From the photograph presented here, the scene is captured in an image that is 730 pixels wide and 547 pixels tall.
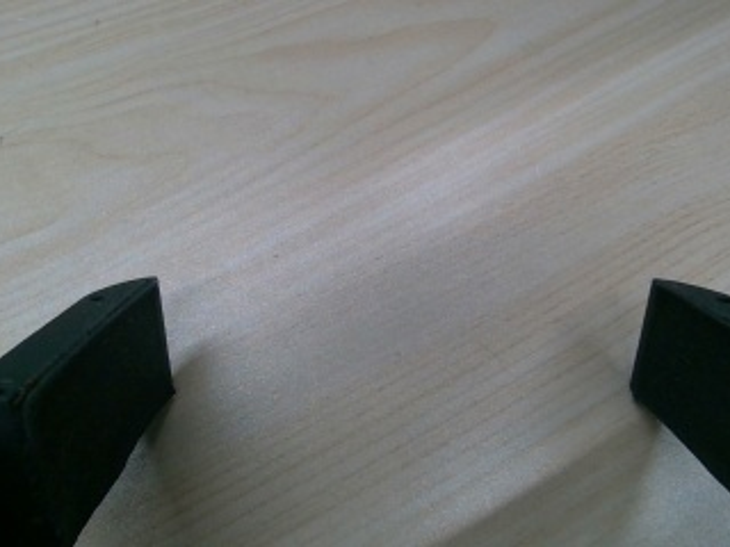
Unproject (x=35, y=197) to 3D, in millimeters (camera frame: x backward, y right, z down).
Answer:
(-122, -83, -19)

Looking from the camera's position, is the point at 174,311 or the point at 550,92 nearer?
the point at 174,311

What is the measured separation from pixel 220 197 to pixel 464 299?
0.064 m

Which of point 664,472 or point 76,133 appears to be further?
point 76,133

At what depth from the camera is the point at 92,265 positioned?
114 mm

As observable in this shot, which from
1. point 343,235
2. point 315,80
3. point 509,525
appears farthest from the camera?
point 315,80

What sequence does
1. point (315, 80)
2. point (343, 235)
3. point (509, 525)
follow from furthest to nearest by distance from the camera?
point (315, 80), point (343, 235), point (509, 525)

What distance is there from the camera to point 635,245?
117 mm

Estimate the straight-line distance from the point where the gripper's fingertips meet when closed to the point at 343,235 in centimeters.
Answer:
2.1

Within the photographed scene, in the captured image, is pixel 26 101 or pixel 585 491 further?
pixel 26 101

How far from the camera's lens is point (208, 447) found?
3.84 inches

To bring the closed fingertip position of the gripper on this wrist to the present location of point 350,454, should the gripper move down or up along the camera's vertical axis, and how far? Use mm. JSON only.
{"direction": "down", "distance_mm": 28}

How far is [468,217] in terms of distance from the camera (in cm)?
12.0

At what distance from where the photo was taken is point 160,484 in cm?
9.5

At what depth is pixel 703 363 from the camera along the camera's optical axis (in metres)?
0.073

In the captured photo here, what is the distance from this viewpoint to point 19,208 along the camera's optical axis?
12.1cm

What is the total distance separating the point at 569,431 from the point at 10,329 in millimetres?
121

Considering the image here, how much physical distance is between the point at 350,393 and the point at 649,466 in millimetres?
60

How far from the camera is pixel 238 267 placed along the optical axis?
114 millimetres

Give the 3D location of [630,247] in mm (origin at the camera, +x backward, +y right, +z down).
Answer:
(-117, 62, -6)

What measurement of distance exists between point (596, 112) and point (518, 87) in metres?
0.022

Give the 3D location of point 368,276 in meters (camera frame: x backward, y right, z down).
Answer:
(-0.113, 0.001, 0.001)

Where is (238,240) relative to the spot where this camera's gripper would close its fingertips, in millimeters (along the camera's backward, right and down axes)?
(-4, -38, -15)

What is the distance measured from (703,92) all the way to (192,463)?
16.1cm

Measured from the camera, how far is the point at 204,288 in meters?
0.112

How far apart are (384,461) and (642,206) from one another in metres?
0.087

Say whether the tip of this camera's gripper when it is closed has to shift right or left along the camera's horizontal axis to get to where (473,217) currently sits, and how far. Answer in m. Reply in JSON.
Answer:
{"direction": "right", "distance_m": 0.019}
